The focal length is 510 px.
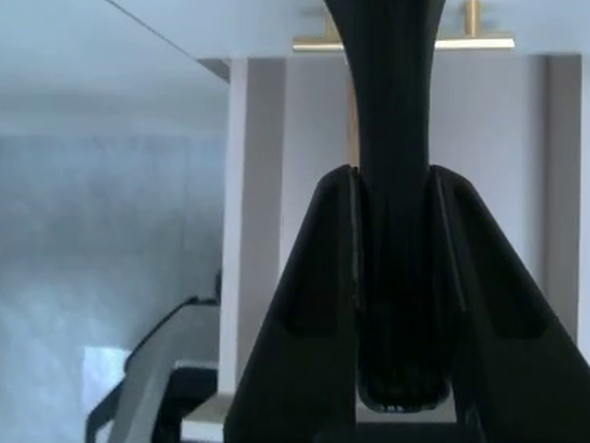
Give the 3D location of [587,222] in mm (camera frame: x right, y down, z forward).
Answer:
(274, 2, 448)

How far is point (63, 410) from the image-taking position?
123.2cm

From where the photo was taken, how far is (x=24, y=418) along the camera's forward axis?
1.257m

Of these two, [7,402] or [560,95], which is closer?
[560,95]

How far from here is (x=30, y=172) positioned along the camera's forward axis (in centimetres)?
121.3

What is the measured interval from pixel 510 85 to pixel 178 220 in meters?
0.766

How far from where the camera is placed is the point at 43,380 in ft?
4.062

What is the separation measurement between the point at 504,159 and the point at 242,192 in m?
0.317

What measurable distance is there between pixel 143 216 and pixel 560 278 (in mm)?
883

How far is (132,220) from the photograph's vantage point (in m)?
1.161

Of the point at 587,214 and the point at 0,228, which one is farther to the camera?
the point at 0,228

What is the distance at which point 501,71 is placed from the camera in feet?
1.920

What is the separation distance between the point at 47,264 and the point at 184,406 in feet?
1.815

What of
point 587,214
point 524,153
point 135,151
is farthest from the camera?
point 135,151

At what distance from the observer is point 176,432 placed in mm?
862

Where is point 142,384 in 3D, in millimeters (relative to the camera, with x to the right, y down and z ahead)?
(-238, 258, 857)

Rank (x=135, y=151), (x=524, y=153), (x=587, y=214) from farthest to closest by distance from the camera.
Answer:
(x=135, y=151)
(x=524, y=153)
(x=587, y=214)

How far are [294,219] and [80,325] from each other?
30.14 inches

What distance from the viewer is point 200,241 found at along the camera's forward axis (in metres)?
1.123

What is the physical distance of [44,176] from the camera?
1.206 meters

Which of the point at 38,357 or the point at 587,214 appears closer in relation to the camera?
the point at 587,214

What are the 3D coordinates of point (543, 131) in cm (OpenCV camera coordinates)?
(29.8, -10.7, 57.4)

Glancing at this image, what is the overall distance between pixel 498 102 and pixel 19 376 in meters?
1.196
